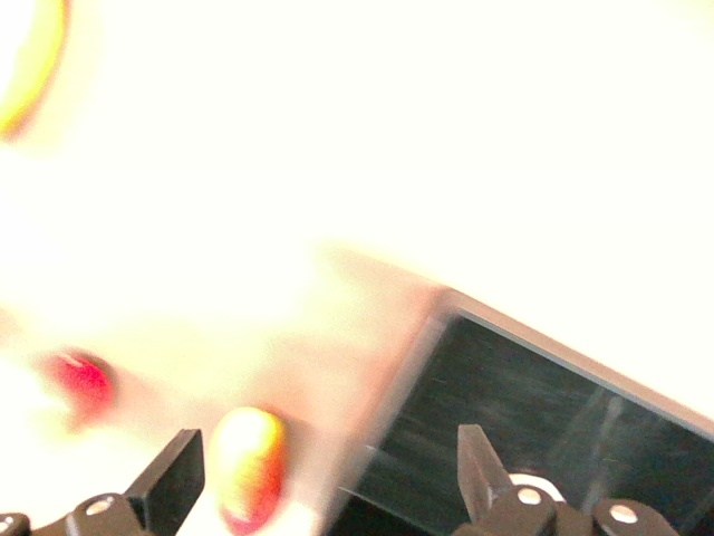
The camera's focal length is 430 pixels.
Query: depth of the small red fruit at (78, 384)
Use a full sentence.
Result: The small red fruit at (78, 384) appears at a camera distance of 39.5 cm.
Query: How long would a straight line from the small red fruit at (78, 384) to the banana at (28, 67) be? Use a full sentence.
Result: The straight-line distance between the small red fruit at (78, 384) and the banana at (28, 67) is 27.3 cm.
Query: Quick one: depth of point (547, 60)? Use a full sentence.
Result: Point (547, 60) has a depth from the camera of 31.5 cm.
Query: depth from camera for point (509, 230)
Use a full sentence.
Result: The image puts point (509, 230) at a depth of 34.8 cm.
